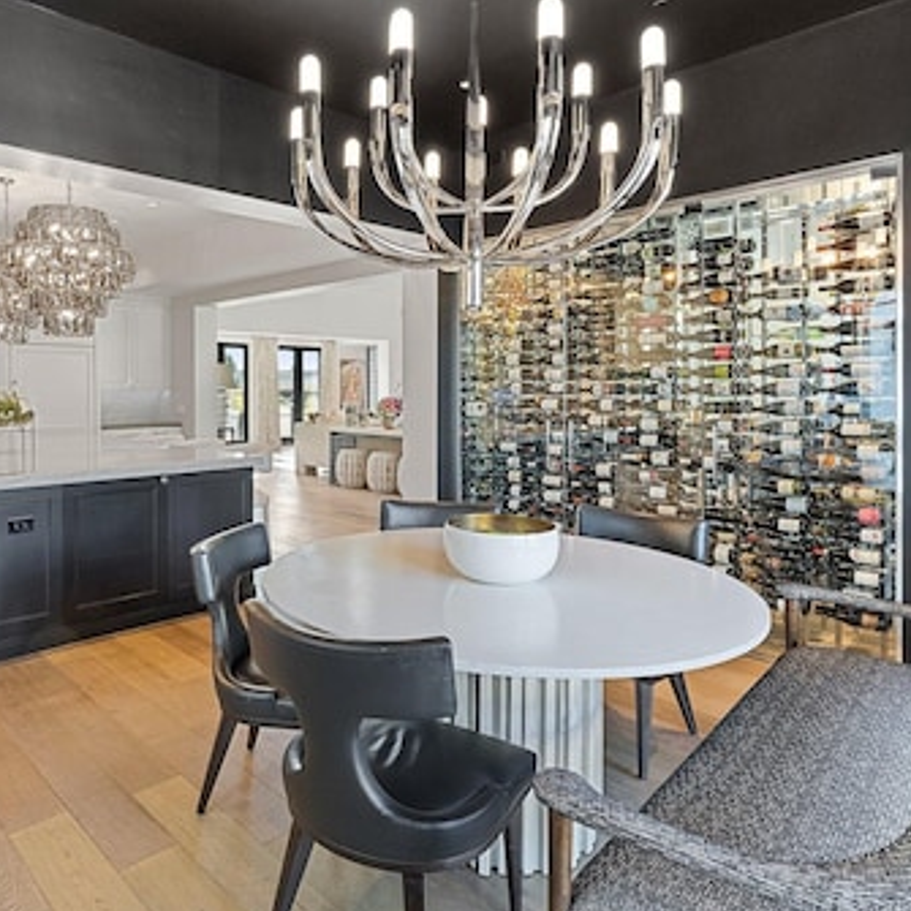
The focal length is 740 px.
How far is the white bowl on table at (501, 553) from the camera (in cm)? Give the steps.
Endpoints: (442, 547), (561, 547)
Actual size ≈ 31.5 cm
Apparent size = 561 - 442 = 119 px
Distance = focal length · actual size / apparent size = 740 · 31.5 / 119 = 195.9 cm
